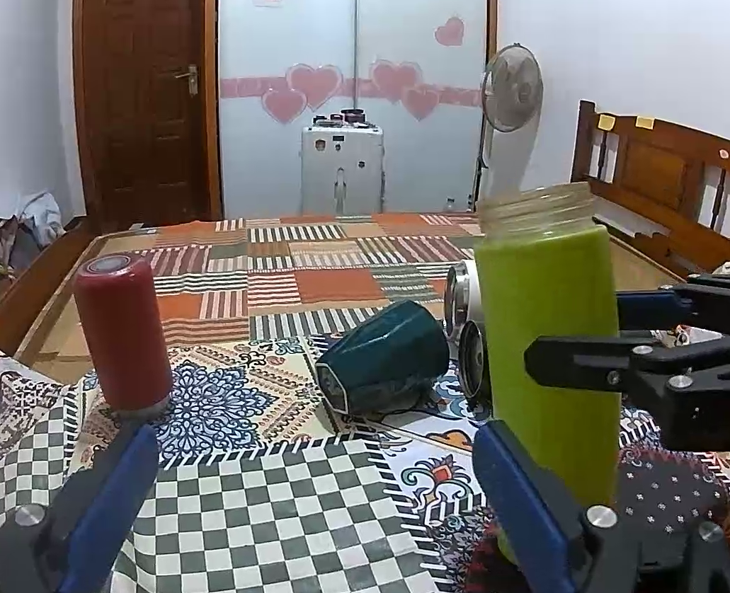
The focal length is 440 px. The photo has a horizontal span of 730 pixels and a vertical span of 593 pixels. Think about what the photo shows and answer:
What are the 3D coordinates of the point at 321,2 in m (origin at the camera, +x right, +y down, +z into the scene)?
(-0.176, -1.462, 1.797)

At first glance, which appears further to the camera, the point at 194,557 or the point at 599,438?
the point at 194,557

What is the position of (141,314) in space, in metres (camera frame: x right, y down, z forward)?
(-0.149, 0.012, 0.264)

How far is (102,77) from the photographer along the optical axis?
206.6 centimetres

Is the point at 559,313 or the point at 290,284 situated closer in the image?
the point at 559,313

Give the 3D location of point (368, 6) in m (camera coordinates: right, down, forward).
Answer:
(0.058, -1.470, 1.859)

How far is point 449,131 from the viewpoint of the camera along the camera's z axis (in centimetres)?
225.9

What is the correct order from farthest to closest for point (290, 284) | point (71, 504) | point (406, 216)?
point (406, 216), point (290, 284), point (71, 504)

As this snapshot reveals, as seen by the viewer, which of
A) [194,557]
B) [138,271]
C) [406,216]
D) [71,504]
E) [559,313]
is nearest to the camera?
[71,504]

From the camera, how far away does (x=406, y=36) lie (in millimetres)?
1971

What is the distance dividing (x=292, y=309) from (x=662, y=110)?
1.447 m

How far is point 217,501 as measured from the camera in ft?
0.777

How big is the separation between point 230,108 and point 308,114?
0.390 metres

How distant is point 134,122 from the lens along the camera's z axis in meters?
2.255

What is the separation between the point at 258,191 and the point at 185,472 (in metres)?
2.034

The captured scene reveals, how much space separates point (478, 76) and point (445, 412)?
233.3 cm

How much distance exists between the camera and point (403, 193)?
2344 mm

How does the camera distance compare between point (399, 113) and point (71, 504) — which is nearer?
point (71, 504)

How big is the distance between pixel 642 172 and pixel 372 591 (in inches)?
65.11

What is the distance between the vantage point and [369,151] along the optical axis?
180.8 centimetres

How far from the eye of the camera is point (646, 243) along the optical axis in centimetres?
136.3

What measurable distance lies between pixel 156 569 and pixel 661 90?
1782 mm

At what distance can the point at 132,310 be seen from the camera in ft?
0.843
